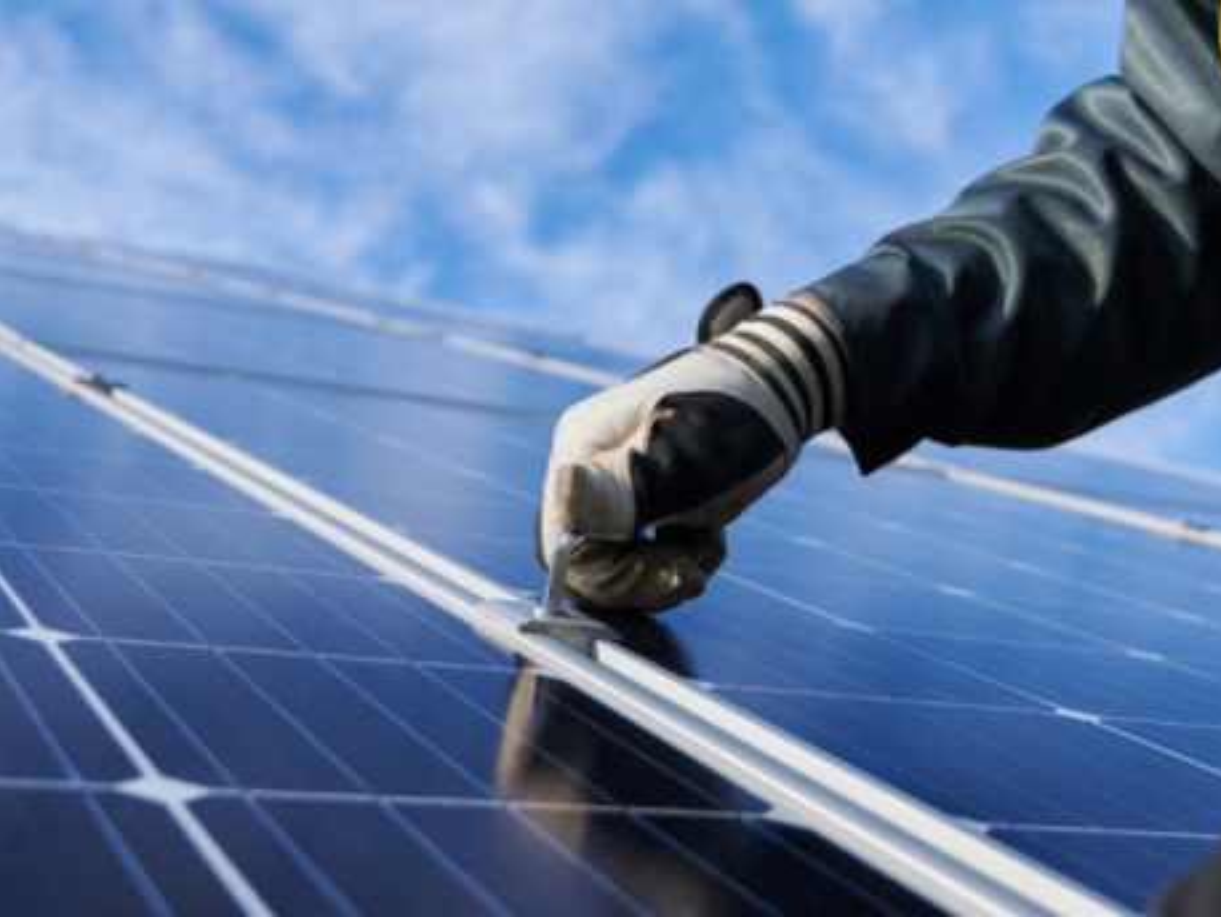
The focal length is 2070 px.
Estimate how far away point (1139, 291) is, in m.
0.98
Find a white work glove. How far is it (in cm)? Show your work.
Position in the image: (686, 451)
Opposite edges: (566, 593), (817, 315)
Size in the image = sqrt((817 - 566)**2 + (593 - 315)**2) = 375 px
Physical size ~ 17.4 cm
Distance = focal length * physical size / size in the image = 2070 * 17.4 / 375 = 96.0 cm
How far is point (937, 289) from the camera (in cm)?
97.2
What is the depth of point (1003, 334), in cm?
97.2
